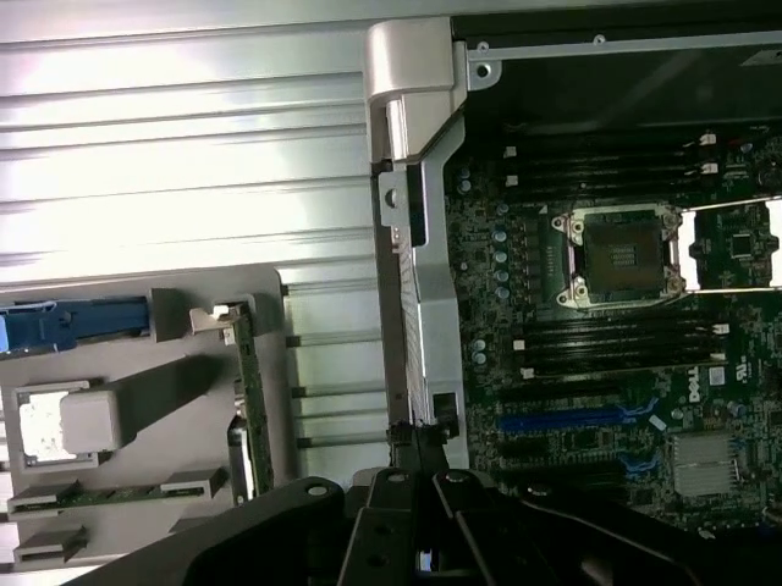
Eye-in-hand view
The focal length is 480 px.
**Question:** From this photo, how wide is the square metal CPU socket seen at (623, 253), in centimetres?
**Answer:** 8.2 cm

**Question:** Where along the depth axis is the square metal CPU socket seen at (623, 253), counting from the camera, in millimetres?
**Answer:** 353 mm

